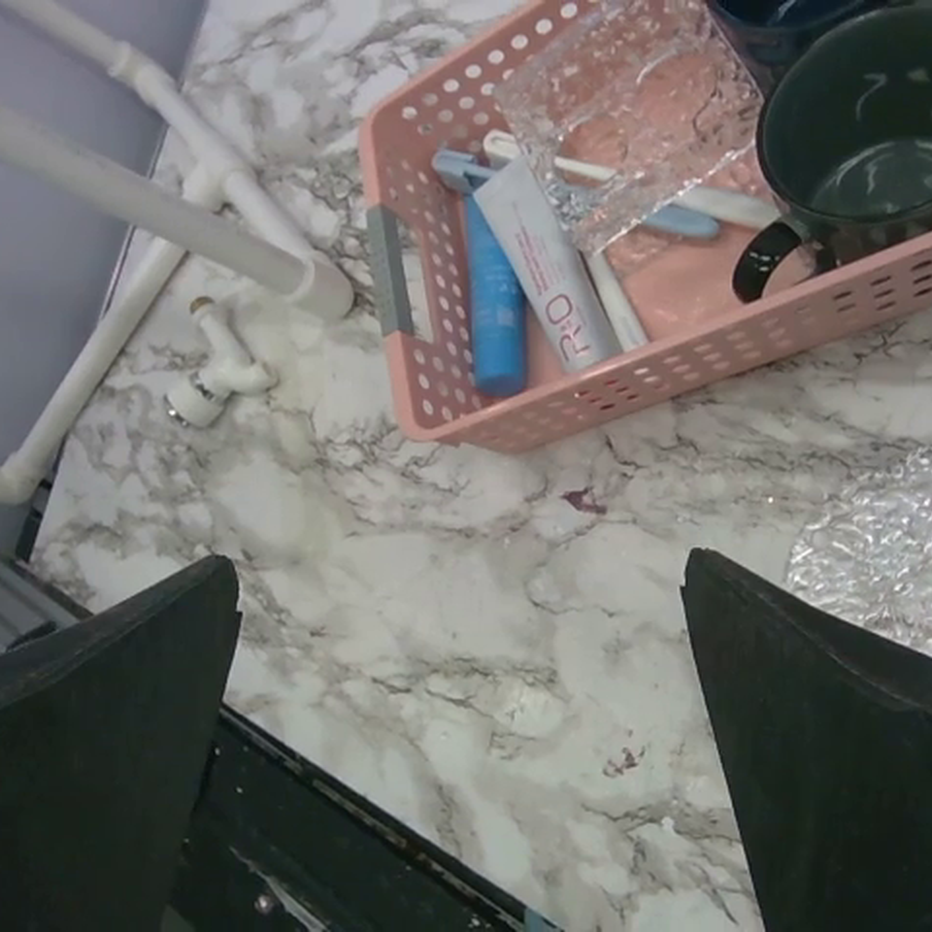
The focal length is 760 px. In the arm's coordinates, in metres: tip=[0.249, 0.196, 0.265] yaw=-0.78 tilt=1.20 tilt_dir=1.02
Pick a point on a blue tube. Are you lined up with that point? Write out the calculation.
Blue tube: at (494, 301)
Where the gripper would land if it went straight down: (758, 630)
Error right in the picture ≈ -0.116 m
Error up in the picture ≈ 0.186 m
Picture right, in the arm's axes = (cos(yaw), sin(yaw)) = (cos(-0.78), sin(-0.78)) = (0.711, -0.703)
Picture up, in the arm's axes = (-sin(yaw), cos(yaw)) = (0.703, 0.711)
Move = error right × picture right + error up × picture up = -0.116 × (0.711, -0.703) + 0.186 × (0.703, 0.711) = (0.048, 0.214) m
New position = tip + move = (0.249, 0.196) + (0.048, 0.214) = (0.297, 0.410) m
Length of the move = √(0.048² + 0.214²) = 0.219 m
Lined up (within 0.02 m)? 0.219 ≥ 0.02, so no
